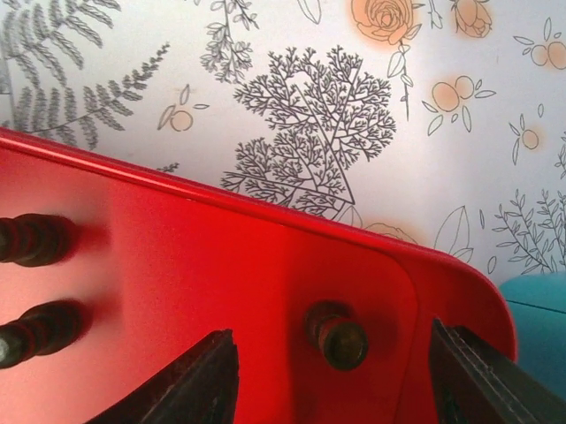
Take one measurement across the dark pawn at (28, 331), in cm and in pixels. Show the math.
True size ≈ 1.2 cm
Edges: (23, 314), (37, 355)
Apparent size = √((37 − 23)² + (355 − 314)²) = 43 px
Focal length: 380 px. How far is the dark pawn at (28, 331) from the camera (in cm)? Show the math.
Depth = focal length × true size / apparent size = 380 × 1.2 / 43 = 10.6 cm
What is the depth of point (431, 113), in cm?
15.3
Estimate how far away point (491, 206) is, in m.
0.155
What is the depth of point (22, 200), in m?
0.118
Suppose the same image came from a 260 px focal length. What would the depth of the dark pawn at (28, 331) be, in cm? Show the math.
Depth = focal length × true size / apparent size = 260 × 1.2 / 43 = 7.3 cm
